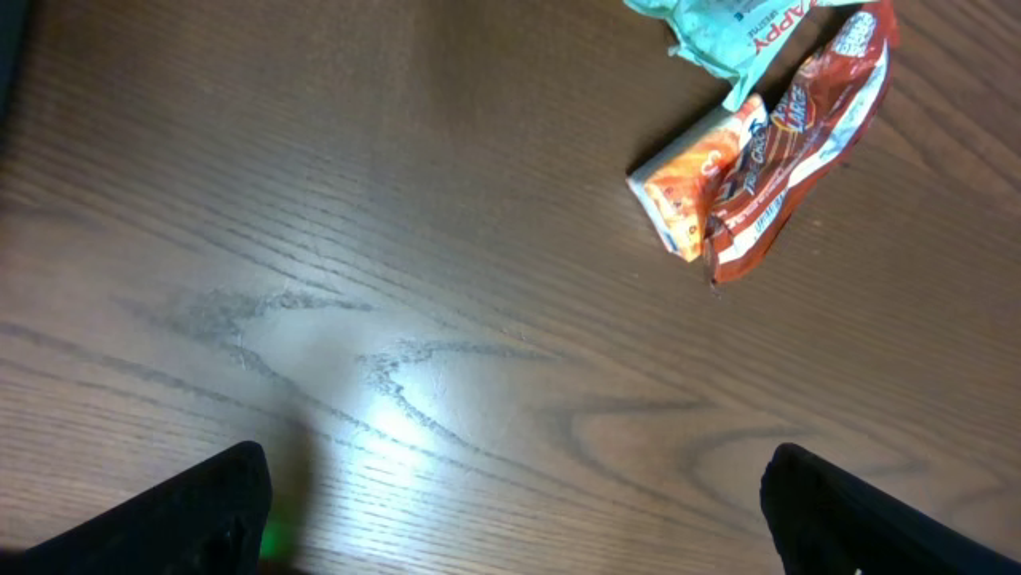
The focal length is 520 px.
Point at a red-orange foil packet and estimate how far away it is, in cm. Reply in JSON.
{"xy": [827, 106], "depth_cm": 25.3}
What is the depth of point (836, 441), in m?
0.36
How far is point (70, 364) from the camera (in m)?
0.27
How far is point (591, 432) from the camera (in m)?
0.33
